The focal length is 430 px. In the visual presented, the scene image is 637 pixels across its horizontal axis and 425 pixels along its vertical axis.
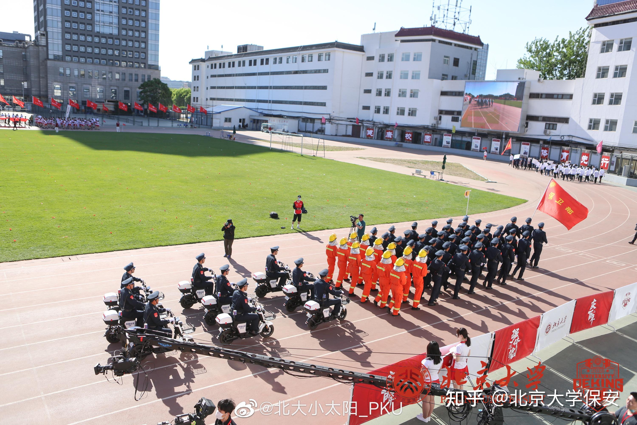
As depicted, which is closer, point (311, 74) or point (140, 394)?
point (140, 394)

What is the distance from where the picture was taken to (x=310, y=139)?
68.9m

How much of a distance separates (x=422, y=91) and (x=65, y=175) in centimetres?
5397

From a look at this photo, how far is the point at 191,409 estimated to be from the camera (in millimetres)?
7375

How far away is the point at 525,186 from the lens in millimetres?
36844

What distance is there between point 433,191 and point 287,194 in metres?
11.3

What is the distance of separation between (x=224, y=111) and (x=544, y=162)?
5516 centimetres

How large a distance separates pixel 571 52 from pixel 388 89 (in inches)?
1122

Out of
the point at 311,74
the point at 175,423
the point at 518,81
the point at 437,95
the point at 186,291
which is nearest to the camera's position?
the point at 175,423

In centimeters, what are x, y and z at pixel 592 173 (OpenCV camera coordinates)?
(2617, -368, 4097)

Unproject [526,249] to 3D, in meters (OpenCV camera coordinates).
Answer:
(7.28, 1.31, 15.03)

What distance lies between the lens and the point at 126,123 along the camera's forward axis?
73.6m

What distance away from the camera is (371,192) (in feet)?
95.3

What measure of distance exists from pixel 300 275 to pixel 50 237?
401 inches

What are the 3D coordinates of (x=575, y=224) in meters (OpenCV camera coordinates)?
(9.13, 0.41, 15.23)

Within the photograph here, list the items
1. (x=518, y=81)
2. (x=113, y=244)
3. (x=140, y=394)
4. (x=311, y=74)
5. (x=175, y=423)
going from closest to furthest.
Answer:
(x=175, y=423) → (x=140, y=394) → (x=113, y=244) → (x=518, y=81) → (x=311, y=74)

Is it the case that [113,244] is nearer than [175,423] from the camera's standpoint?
No

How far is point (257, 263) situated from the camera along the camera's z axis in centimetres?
1470

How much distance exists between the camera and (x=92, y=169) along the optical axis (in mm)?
28609

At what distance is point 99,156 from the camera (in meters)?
34.1

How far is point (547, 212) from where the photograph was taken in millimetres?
15859

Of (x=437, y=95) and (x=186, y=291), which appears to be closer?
(x=186, y=291)

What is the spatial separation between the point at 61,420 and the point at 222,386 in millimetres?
2590
